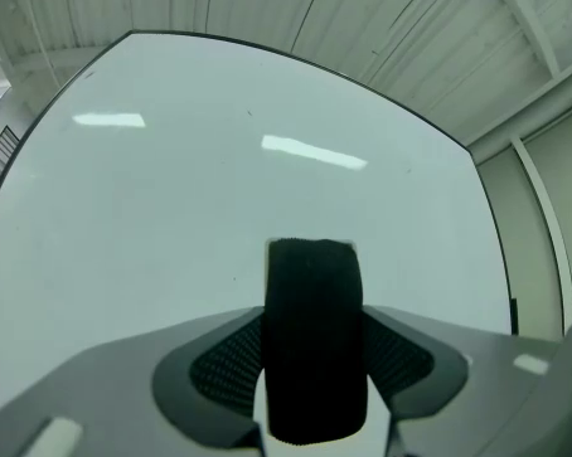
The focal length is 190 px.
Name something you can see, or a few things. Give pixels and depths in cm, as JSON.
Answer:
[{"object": "eraser", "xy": [313, 338], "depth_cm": 8.5}]

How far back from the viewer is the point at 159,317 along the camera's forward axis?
0.164m

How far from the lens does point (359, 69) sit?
3.598ft

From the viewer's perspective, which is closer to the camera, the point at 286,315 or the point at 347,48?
the point at 286,315

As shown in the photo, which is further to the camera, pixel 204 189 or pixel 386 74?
pixel 386 74

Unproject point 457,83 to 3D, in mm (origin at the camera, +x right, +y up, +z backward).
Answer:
(1369, 1200, -919)

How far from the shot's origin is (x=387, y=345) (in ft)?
0.209

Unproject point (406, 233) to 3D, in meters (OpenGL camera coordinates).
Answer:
(0.194, -0.010, -0.270)

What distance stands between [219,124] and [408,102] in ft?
5.862

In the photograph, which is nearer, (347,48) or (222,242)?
(222,242)

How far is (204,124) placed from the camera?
239 millimetres

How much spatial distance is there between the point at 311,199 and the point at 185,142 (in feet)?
0.595

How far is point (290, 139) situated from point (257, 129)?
0.051 metres

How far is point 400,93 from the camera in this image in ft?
3.903

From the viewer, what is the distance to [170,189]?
0.204 m

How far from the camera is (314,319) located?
0.289 ft

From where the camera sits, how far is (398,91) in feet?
3.836

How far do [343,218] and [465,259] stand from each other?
0.307 meters
